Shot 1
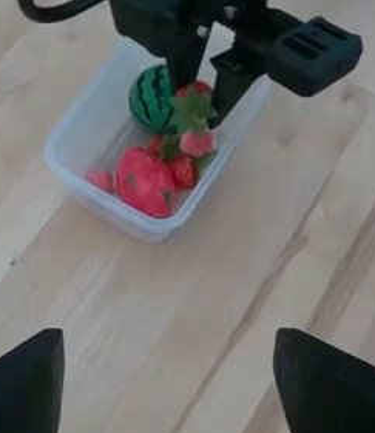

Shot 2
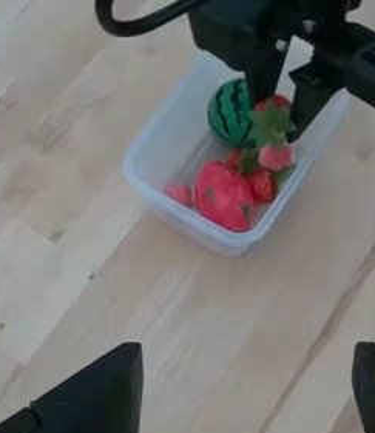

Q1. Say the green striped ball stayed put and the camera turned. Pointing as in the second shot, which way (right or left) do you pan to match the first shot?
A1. right

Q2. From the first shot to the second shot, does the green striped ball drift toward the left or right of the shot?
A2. right

